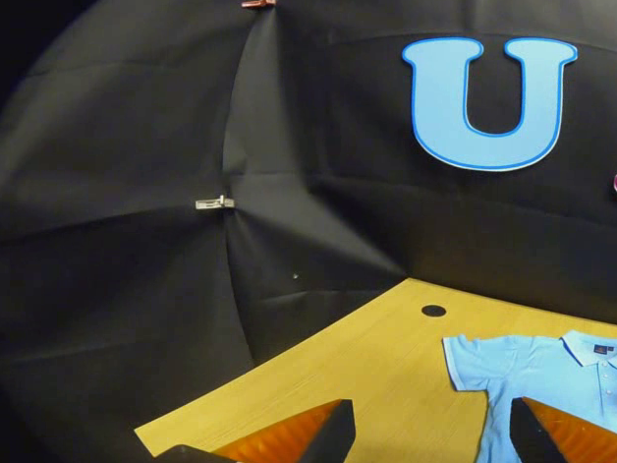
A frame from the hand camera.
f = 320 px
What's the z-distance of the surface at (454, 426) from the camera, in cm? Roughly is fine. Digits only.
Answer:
29
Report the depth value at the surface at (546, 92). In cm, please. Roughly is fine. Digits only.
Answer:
38
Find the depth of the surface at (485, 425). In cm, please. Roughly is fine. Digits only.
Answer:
27
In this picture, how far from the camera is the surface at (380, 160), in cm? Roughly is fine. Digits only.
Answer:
65
